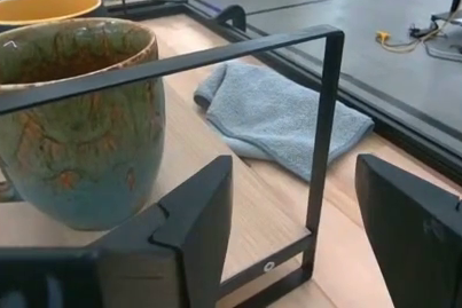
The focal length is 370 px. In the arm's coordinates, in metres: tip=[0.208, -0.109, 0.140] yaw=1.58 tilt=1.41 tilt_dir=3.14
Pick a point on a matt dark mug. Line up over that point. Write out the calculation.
Matt dark mug: at (20, 10)
Spot straight below the gripper: below the image
Offset right in the image ≈ -0.202 m
Offset up in the image ≈ 0.210 m
Image right, in the arm's axes = (cos(yaw), sin(yaw)) = (cos(1.58), sin(1.58)) = (-0.009, 1.000)
Image up, in the arm's axes = (-sin(yaw), cos(yaw)) = (-1.000, -0.009)
Move = offset right × image right + offset up × image up = -0.202 × (-0.009, 1.000) + 0.210 × (-1.000, -0.009) = (-0.208, -0.204) m
Target = tip + move = (0.208, -0.109) + (-0.208, -0.204) = (0.000, -0.313) m
Distance to move = √((-0.208)² + (-0.204)²) = 0.291 m
Lined up to begin with (within 0.02 m)? 0.291 ≥ 0.02, so no
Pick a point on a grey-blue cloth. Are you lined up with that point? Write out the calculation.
Grey-blue cloth: at (259, 107)
Spot straight below the gripper: below the image
Offset right in the image ≈ -0.002 m
Offset up in the image ≈ 0.284 m
Image right, in the arm's axes = (cos(yaw), sin(yaw)) = (cos(1.58), sin(1.58)) = (-0.009, 1.000)
Image up, in the arm's axes = (-sin(yaw), cos(yaw)) = (-1.000, -0.009)
Move = offset right × image right + offset up × image up = -0.002 × (-0.009, 1.000) + 0.284 × (-1.000, -0.009) = (-0.284, -0.005) m
Target = tip + move = (0.208, -0.109) + (-0.284, -0.005) = (-0.076, -0.114) m
Distance to move = √((-0.284)² + (-0.005)²) = 0.284 m
Lined up (within 0.02 m)? 0.284 ≥ 0.02, so no
